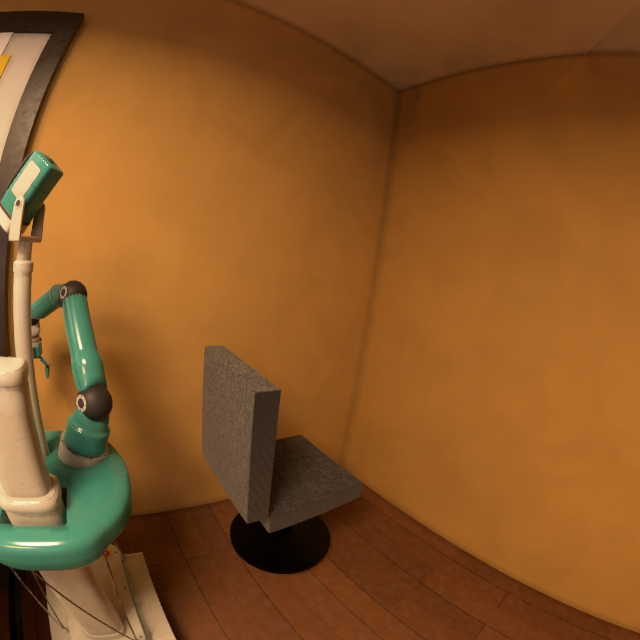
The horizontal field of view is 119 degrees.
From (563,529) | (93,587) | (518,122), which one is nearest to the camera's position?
(93,587)

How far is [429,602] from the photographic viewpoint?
3.355ft

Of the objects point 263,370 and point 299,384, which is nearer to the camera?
point 263,370

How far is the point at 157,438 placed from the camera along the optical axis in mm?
1366

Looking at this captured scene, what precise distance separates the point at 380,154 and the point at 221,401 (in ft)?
6.00

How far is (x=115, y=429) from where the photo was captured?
4.000ft

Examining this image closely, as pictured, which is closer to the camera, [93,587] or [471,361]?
[93,587]

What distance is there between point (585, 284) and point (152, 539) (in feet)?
8.22

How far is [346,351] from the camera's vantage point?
205.9 centimetres

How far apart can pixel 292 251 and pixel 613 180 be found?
5.668 ft

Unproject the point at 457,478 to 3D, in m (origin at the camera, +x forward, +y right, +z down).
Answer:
(1.514, 0.800, 0.922)

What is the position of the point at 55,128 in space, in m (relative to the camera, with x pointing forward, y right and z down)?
(0.779, -1.114, -0.807)

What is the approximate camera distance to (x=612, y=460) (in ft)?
2.79

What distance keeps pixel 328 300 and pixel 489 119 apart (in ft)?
4.95

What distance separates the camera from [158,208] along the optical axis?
117.6cm

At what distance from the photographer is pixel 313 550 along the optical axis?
1.31m

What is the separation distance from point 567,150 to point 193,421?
7.877ft

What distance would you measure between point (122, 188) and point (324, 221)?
3.630 ft

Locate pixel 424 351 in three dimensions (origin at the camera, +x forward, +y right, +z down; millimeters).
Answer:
(1767, 623, 188)

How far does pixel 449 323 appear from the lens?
164.0cm

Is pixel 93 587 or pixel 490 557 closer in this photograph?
pixel 93 587

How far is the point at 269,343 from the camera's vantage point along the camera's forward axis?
1.68 m

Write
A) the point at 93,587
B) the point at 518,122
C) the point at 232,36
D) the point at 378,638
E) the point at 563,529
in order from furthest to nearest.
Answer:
the point at 518,122
the point at 232,36
the point at 563,529
the point at 378,638
the point at 93,587
